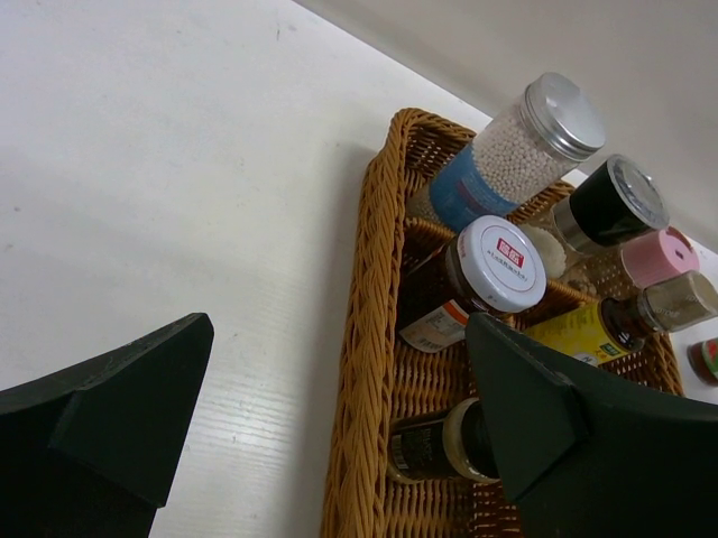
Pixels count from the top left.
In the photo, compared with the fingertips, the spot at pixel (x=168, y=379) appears lower.
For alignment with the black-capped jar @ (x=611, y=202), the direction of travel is right.
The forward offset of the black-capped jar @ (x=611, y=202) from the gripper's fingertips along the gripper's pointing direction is 143 millimeters.
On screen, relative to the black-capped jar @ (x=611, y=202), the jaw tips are lower.
